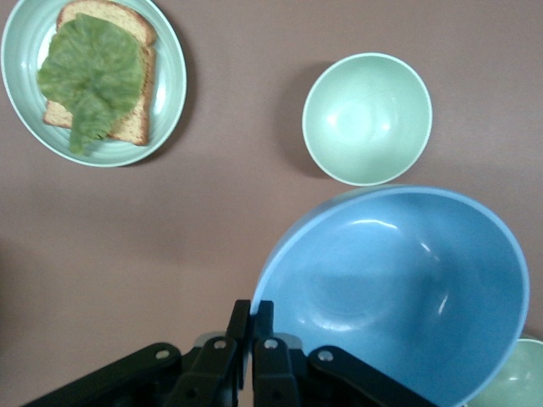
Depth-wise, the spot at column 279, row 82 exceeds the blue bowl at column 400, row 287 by 19 cm.
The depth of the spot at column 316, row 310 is 20 cm.
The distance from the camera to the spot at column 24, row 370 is 47 cm.
